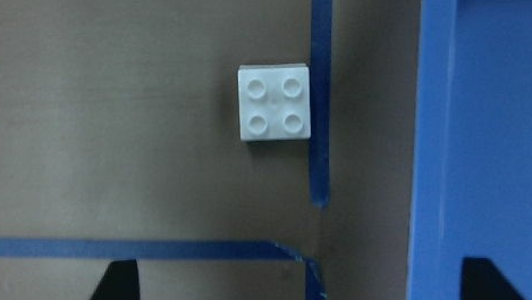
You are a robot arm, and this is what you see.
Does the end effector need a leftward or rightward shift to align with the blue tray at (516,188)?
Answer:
Right.
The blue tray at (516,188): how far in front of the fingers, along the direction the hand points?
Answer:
8.4 cm.
